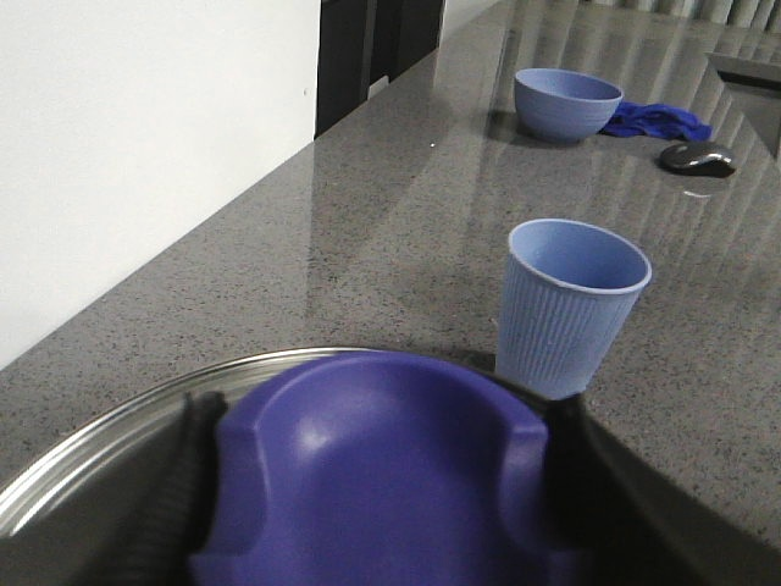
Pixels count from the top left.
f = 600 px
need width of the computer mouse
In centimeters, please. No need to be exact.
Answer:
Around 4 centimetres
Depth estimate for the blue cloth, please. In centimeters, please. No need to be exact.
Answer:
Around 87 centimetres
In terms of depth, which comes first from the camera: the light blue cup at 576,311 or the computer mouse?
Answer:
The light blue cup
